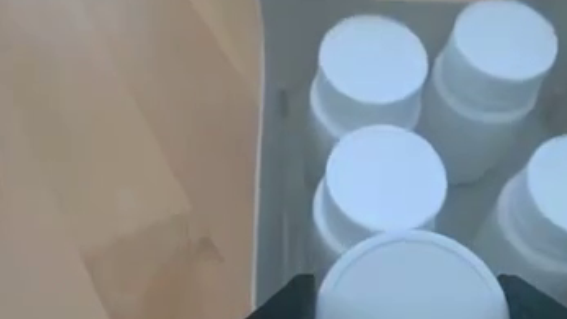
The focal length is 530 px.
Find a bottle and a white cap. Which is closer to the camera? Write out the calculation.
Bottle: pixel (373, 59), depth ≈ 17.5 cm
White cap: pixel (412, 311), depth ≈ 9.8 cm
Depths: 9.8 < 17.5
Closer to the camera: white cap
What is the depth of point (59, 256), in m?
0.211
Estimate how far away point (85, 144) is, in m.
0.234
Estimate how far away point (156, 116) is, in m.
0.243
